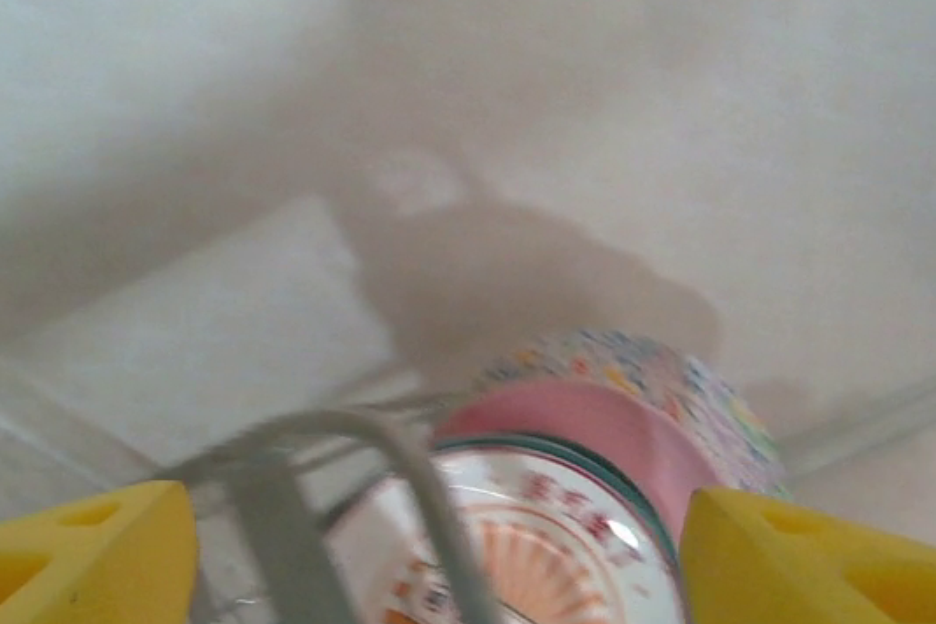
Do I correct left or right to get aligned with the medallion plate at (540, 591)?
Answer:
Easy: right.
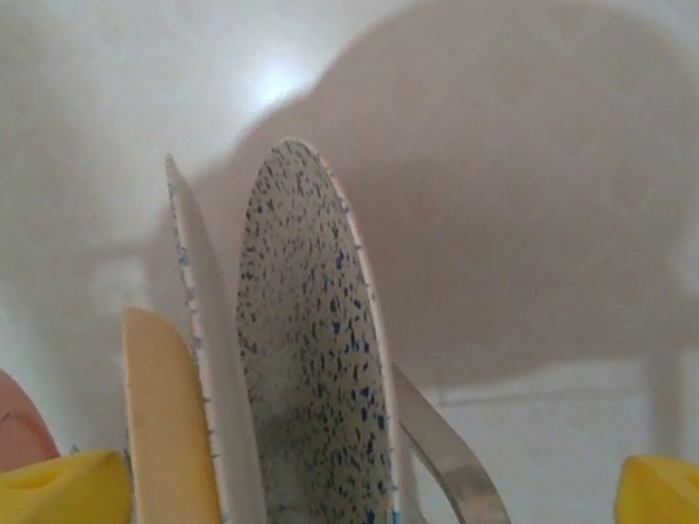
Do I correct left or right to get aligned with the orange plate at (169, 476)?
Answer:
Easy: left.
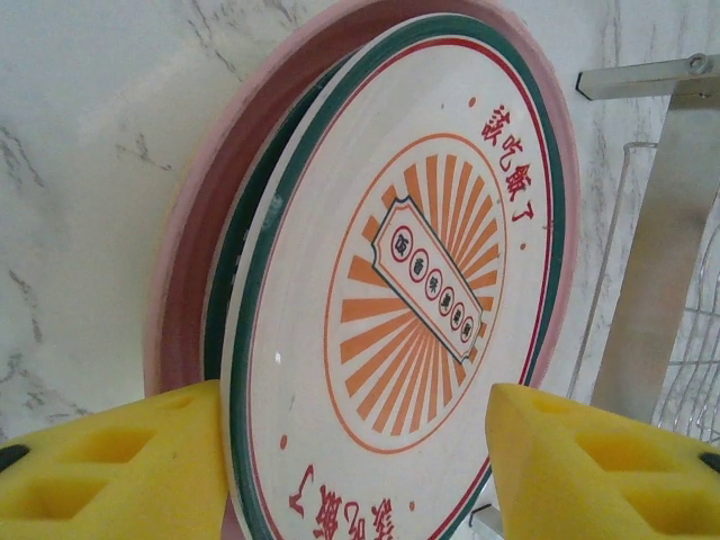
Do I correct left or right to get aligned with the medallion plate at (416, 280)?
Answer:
Easy: right.
